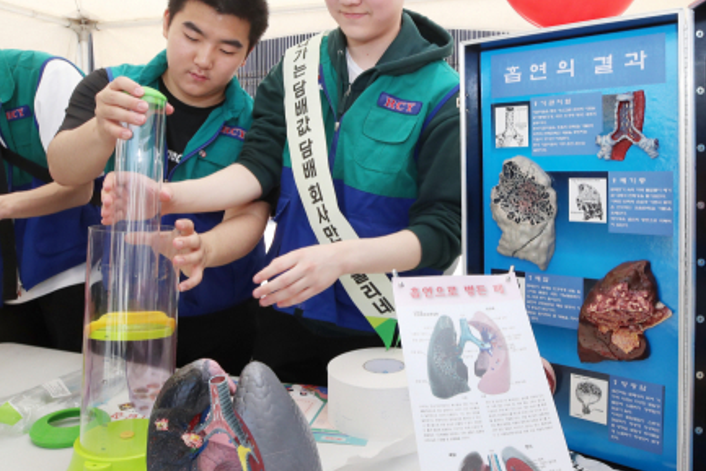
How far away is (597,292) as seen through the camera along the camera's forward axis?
784 millimetres

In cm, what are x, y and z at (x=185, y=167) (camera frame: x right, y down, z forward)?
(-42, -17, 144)

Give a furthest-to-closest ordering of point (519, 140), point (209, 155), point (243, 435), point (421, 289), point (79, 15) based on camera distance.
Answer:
point (79, 15) > point (209, 155) > point (519, 140) > point (421, 289) > point (243, 435)

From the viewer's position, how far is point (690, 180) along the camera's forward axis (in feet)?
2.29

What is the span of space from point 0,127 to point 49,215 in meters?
0.27

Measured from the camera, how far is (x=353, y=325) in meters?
1.26

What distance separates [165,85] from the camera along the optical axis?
1.47 m

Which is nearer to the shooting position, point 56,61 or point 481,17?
point 56,61

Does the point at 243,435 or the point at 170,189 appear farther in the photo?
the point at 170,189

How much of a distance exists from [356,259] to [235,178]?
400 millimetres

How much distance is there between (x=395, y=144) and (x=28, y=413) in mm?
828

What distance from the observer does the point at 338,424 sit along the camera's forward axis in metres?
0.93

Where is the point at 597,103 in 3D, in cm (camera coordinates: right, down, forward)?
(34, -18, 77)

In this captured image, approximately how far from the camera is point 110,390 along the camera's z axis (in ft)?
2.65

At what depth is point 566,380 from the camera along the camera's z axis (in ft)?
2.73

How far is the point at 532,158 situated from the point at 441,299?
28 cm

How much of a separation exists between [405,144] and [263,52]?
3.65 metres

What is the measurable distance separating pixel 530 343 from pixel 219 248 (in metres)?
0.73

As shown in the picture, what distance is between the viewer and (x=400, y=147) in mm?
1144

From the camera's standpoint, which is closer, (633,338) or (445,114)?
(633,338)

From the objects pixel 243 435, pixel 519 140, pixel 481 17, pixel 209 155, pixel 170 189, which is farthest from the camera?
pixel 481 17

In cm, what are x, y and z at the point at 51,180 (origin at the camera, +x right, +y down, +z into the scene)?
(-82, -15, 157)

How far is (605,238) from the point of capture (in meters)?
0.79
